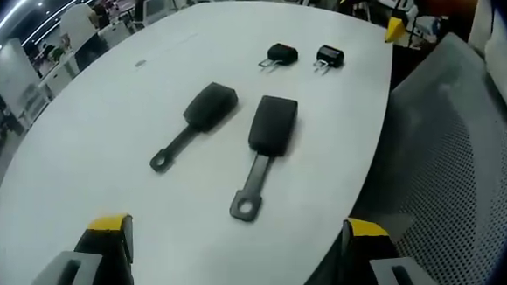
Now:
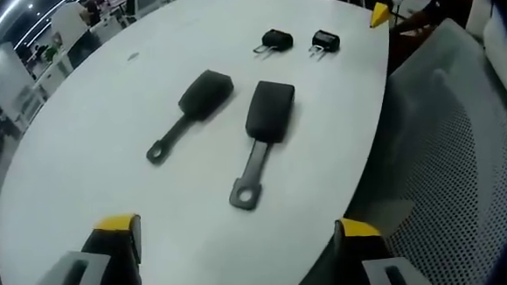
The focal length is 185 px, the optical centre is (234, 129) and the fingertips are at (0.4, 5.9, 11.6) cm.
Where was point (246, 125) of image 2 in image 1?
[249, 138]
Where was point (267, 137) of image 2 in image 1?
[269, 151]
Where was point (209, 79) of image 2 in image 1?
[214, 92]
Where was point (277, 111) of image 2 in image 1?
[280, 126]
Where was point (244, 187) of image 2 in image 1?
[244, 199]
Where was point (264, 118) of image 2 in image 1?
[267, 133]
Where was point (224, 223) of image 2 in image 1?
[223, 233]
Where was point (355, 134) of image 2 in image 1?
[356, 149]
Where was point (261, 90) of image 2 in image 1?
[265, 105]
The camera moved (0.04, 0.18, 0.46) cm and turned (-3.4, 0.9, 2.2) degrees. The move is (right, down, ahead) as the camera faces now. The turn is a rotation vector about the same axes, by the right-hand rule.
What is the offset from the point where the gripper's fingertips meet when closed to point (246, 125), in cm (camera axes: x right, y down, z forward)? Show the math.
In image 1: (249, 138)
Lens distortion: small
Without the rotation = (249, 138) rotated by (3.4, -0.9, -2.2) degrees = (246, 126)
Disparity in y = 126 - 125 = 1 px, too small to triangulate
Depth by eye ≈ 21.2 cm
Right of the camera = (x - centre x) × depth / focal length = (246 - 234) × 21.2 / 185 = 1.4 cm
Down from the camera = (y - centre y) × depth / focal length = (125 - 129) × 21.2 / 185 = -0.5 cm
Offset = (right, down, depth) - fingertips = (1.4, -0.5, 21.2) - (0.4, 5.9, 11.6) = (1.0, -6.4, 9.6) cm
Would closing now pinch that exact spot? no
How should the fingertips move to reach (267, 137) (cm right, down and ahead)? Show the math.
In image 1: (269, 151)
Lens distortion: small
Without the rotation = (269, 151) rotated by (3.4, -0.9, -2.2) degrees = (266, 139)
Disparity in y = 139 - 137 = 2 px, too small to triangulate
Depth by eye ≈ 20.5 cm
Right of the camera = (x - centre x) × depth / focal length = (267 - 234) × 20.5 / 185 = 3.7 cm
Down from the camera = (y - centre y) × depth / focal length = (137 - 129) × 20.5 / 185 = 0.9 cm
Offset = (right, down, depth) - fingertips = (3.7, 0.9, 20.5) - (0.4, 5.9, 11.6) = (3.3, -5.0, 8.9) cm
Would closing now pinch that exact spot? no
